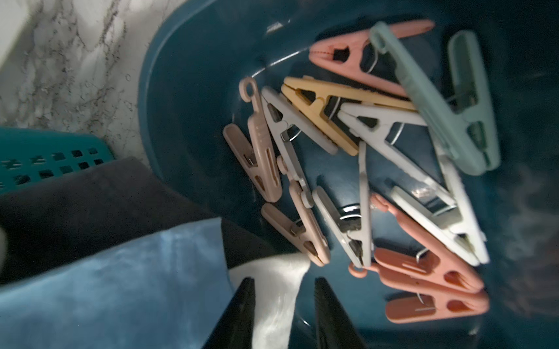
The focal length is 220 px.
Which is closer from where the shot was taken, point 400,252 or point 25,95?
point 400,252

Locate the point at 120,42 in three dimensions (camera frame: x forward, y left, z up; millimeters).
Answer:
(180, 130, 101)

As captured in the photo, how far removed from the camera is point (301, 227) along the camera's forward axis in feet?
0.54

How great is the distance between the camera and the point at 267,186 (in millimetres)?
153

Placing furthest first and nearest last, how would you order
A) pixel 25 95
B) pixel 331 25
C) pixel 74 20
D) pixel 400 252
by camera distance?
pixel 25 95 → pixel 74 20 → pixel 400 252 → pixel 331 25

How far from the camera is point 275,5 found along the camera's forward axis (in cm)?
9.7

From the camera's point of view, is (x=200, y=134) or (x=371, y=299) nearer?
(x=200, y=134)

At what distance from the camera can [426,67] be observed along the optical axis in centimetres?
11.1

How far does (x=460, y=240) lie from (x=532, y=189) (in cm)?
4.3

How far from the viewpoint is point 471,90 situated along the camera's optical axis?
9.6cm

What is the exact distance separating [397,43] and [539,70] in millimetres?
50

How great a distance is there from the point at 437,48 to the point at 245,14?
96 mm

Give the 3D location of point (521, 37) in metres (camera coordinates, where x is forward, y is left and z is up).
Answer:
(0.078, -0.090, 0.048)

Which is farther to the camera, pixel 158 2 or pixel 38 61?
pixel 38 61

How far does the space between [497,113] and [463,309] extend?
0.11m

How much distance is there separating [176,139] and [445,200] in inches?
6.05

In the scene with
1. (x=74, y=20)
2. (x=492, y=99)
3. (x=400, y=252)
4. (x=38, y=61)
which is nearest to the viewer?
(x=492, y=99)

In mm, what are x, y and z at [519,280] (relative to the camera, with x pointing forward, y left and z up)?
(111, -124, -51)

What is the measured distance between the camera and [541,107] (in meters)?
0.08

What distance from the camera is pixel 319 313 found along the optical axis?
0.09 meters

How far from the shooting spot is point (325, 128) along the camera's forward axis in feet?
0.43

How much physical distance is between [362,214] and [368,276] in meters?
0.05

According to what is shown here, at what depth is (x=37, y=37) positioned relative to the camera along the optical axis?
0.21 metres
